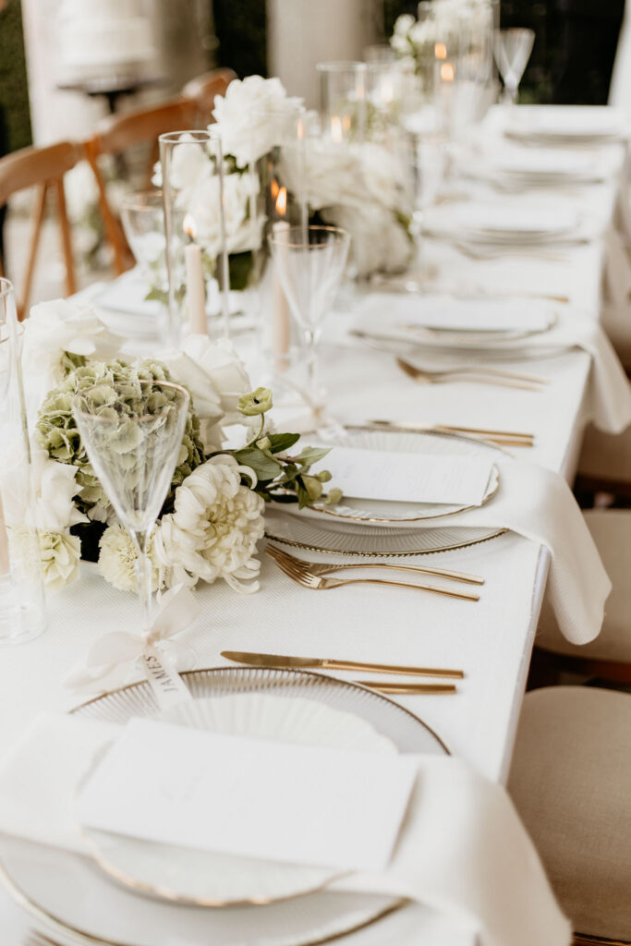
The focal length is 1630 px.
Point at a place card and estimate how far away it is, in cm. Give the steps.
Pixel: (248, 797)
Edge pixels: (89, 781), (404, 812)
Size in the image = √((404 − 89)² + (812 − 781)²) = 317 px
Actual size ≈ 23.3 cm
Depth = focal length × actual size ÷ size in the image = 1630 × 23.3 ÷ 317 = 119.8 cm
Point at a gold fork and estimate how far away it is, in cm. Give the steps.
Pixel: (345, 565)
Edge pixels: (265, 551), (482, 579)
Size in the image = √((482 − 265)² + (579 − 551)²) = 219 px
Actual size ≈ 21.1 cm
Depth = focal length × actual size ÷ size in the image = 1630 × 21.1 ÷ 219 = 157.0 cm
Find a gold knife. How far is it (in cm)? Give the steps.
Pixel: (335, 664)
Edge pixels: (222, 655), (464, 675)
Size in the image = √((464 − 222)² + (675 − 655)²) = 243 px
Actual size ≈ 21.0 cm
Depth = focal length × actual size ÷ size in the image = 1630 × 21.0 ÷ 243 = 140.9 cm
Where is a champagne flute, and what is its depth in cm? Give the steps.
Pixel: (134, 456)
Edge pixels: (127, 381), (148, 639)
Size in the image = √((148 − 127)² + (639 − 381)²) = 259 px
Actual size ≈ 21.2 cm
Depth = focal length × actual size ÷ size in the image = 1630 × 21.2 ÷ 259 = 133.4 cm
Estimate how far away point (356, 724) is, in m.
1.282
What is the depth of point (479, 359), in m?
2.178
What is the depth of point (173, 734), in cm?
125.7
